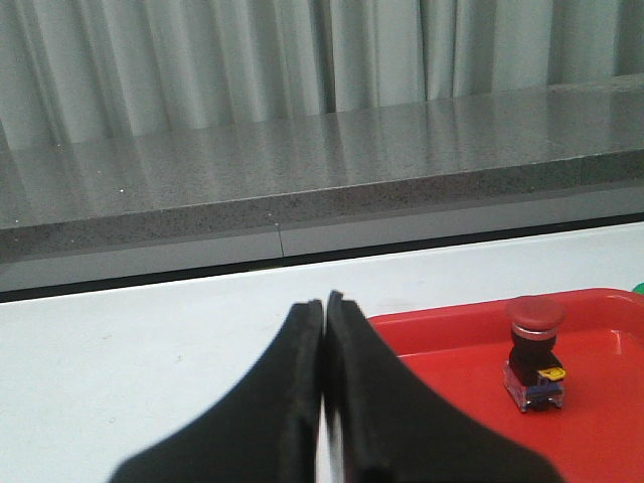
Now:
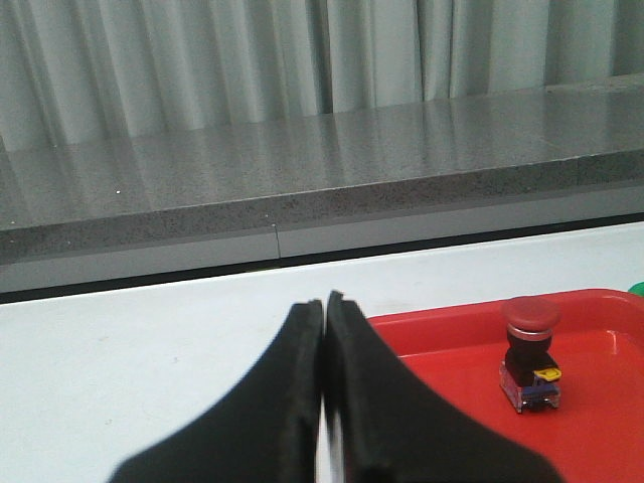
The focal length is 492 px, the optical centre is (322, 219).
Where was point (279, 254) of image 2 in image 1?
[282, 253]
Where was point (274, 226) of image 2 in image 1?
[277, 225]
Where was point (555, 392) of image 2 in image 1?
[559, 392]
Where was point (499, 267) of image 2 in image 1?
[502, 266]
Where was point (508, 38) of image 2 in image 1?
[511, 37]
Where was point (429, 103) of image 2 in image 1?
[432, 102]
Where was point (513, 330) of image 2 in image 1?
[517, 329]
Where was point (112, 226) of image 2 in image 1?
[115, 225]
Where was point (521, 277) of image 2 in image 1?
[525, 276]
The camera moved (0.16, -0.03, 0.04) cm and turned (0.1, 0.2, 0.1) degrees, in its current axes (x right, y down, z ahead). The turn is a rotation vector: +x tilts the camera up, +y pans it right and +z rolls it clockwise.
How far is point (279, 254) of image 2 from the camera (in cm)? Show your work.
Match in image 1: (282, 253)
Lens distortion: small
Corrected for the turn = (282, 253) rotated by (-0.1, -0.2, -0.1) degrees = (280, 254)
Parallax in x = 280 − 279 = 1 px, too small to triangulate
Estimated depth ≈ 64.6 cm
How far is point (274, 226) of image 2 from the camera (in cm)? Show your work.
Match in image 1: (277, 225)
Lens distortion: small
Corrected for the turn = (277, 225) rotated by (-0.1, -0.2, -0.1) degrees = (275, 226)
Parallax in x = 275 − 274 = 1 px, too small to triangulate
Estimated depth ≈ 62.4 cm
